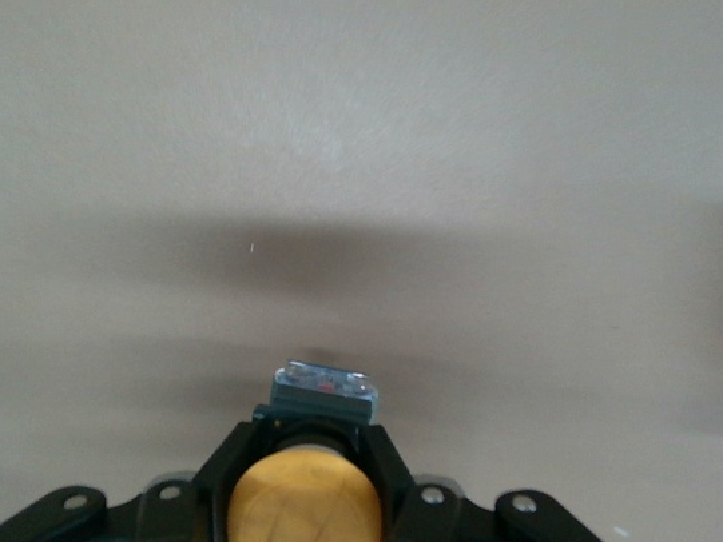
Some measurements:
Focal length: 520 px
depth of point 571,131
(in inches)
Approx. 8.9 inches
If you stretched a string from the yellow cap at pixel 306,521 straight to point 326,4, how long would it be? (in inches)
Approx. 7.6 inches
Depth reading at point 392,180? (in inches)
Approx. 8.9 inches
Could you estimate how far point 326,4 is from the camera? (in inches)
Approx. 8.3 inches
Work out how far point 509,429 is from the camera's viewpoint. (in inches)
Approx. 9.7 inches
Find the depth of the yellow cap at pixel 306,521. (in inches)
Approx. 4.9 inches
